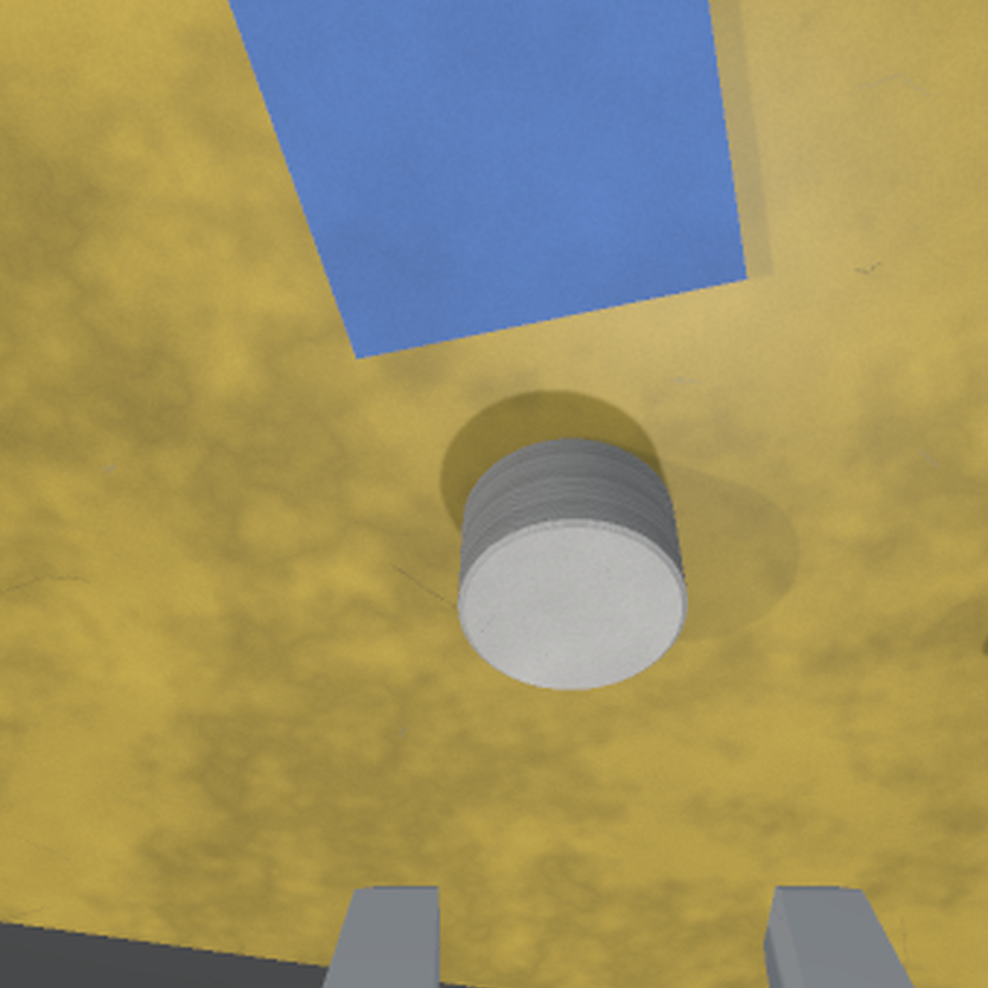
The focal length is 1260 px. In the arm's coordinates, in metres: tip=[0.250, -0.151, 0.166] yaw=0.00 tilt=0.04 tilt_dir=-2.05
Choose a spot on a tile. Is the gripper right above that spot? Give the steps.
Tile: pixel (494, 135)
Going straight down, the gripper lands at: (562, 218)
Offset right in the picture ≈ -0.012 m
Offset up in the picture ≈ 0.015 m
Picture right, in the arm's axes = (cos(yaw), sin(yaw)) = (cos(0.00), sin(0.00)) = (1.000, 0.000)
Picture up, in the arm's axes = (-sin(yaw), cos(yaw)) = (0.000, 1.000)
Move = offset right × picture right + offset up × picture up = -0.012 × (1.000, 0.000) + 0.015 × (0.000, 1.000) = (-0.012, 0.015) m
New position = tip + move = (0.250, -0.151) + (-0.012, 0.015) = (0.238, -0.136) m
Length of the move = √((-0.012)² + 0.015²) = 0.019 m
Lined up (within 0.02 m)? 0.019 < 0.02, so yes
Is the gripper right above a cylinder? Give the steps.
Cylinder: pixel (569, 566)
Going straight down, the gripper lands at: (562, 218)
Offset right in the picture ≈ 0.003 m
Offset up in the picture ≈ -0.060 m
Picture right, in the arm's axes = (cos(yaw), sin(yaw)) = (cos(0.00), sin(0.00)) = (1.000, 0.000)
Picture up, in the arm's axes = (-sin(yaw), cos(yaw)) = (0.000, 1.000)
Move = offset right × picture right + offset up × picture up = 0.003 × (1.000, 0.000) + (-0.060) × (0.000, 1.000) = (0.003, -0.060) m
New position = tip + move = (0.250, -0.151) + (0.003, -0.060) = (0.253, -0.211) m
Length of the move = √(0.003² + (-0.060)²) = 0.060 m
Lined up (within 0.02 m)? 0.060 ≥ 0.02, so no
